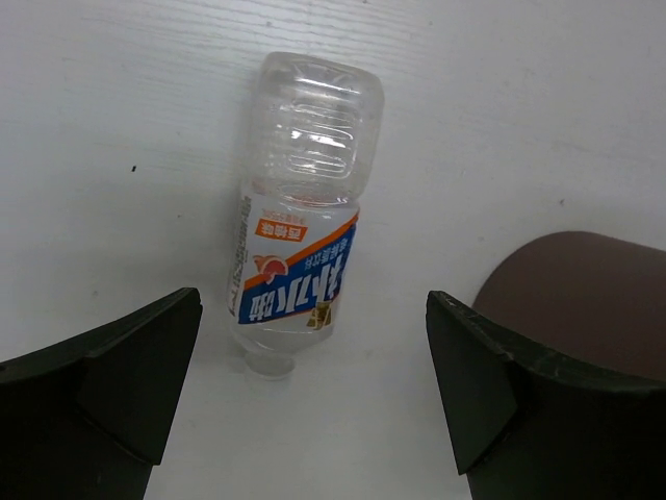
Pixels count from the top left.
Please report the offset of the blue-labelled bottle from the fingertips as a signed x, y, z triple in centimetres along the camera axes x right, y down, z forward.

[-0.5, -3.9, 5.4]

